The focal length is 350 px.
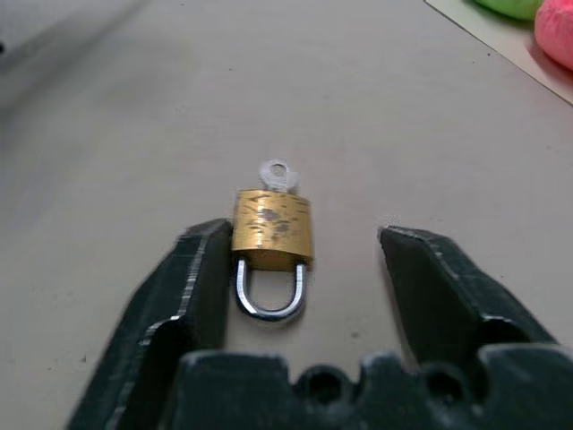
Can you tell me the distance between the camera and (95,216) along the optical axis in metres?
0.11

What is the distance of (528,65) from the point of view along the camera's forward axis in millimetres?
222

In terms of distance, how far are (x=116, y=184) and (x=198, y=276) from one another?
0.221 feet

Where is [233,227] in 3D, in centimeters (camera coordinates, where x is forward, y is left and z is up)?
(10.9, 1.5, -0.4)

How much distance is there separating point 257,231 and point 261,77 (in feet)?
0.34

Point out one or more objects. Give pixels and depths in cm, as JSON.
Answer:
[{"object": "brass padlock", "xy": [272, 225], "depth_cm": 10.4}, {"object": "small silver key", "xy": [276, 175], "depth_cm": 13.0}]

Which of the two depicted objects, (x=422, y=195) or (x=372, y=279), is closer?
(x=372, y=279)

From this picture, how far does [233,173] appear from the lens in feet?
0.43

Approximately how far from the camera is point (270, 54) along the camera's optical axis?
0.636 feet

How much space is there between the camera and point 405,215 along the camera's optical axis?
0.414 feet

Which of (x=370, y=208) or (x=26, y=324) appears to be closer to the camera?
(x=26, y=324)

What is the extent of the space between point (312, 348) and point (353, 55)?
0.17m

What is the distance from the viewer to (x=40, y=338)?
86mm

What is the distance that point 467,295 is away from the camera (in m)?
0.07

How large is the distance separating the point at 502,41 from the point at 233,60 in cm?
19.0

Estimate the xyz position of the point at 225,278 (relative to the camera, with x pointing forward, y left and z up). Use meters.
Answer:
(0.097, 0.015, -0.017)

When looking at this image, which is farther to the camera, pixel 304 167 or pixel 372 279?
pixel 304 167

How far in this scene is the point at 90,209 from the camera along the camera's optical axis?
4.44 inches
